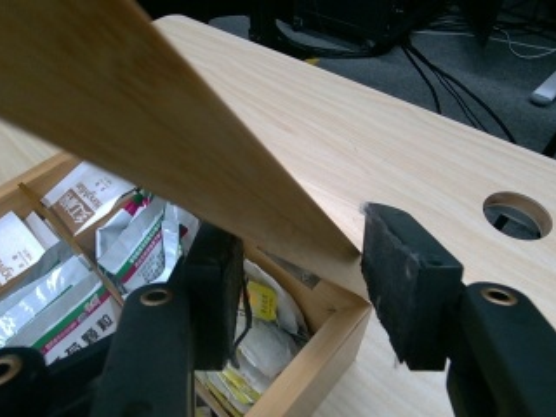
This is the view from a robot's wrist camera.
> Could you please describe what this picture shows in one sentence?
A black two-fingered gripper is near a slanted wooden board above an open wooden box with compartments full of small packets, all on a light wood table with dark cables on the floor beyond.
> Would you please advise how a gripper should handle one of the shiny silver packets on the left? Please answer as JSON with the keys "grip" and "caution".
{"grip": "Pinch a free edge of the packet gently and lift it straight up.", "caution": "Avoid squeezing hard or dragging it against the wood, as the thin wrapper could tear."}
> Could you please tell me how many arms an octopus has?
An octopus has eight arms.
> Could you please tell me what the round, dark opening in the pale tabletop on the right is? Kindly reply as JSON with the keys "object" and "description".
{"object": "hole in the tabletop", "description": "a round opening cut through the light wood surface, like those used to pass cables through a desk"}
> I'm trying to figure out if the spot at pixel <119, 113> or point <391, 303> is closer to the camera. Which?
The spot at pixel <119, 113>
> Measure the spot at pixel <119, 113> to point <242, 245>, straight line.
2.1 in
